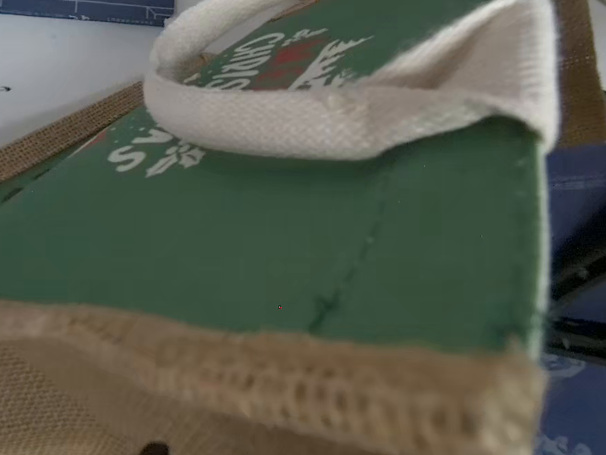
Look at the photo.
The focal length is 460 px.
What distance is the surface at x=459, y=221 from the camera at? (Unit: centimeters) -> about 6.6 centimeters
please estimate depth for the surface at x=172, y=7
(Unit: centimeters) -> about 33.5 centimeters
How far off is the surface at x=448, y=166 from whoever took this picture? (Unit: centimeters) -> about 7.5 centimeters
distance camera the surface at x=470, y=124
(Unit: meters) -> about 0.080 meters
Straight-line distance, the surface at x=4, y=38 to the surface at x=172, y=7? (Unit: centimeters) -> about 11.9 centimeters
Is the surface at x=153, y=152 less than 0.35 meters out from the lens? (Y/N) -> Y
